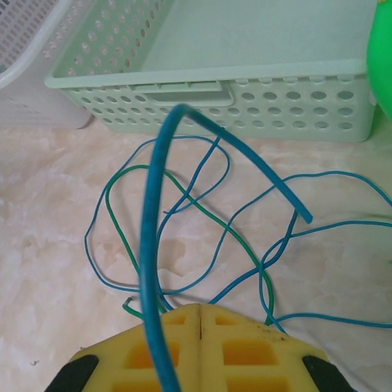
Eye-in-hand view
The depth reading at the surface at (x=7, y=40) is forty-six centimetres.
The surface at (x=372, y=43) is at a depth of fourteen centimetres.
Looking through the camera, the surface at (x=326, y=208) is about twenty-one centimetres away.
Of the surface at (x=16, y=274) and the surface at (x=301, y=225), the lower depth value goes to the surface at (x=301, y=225).
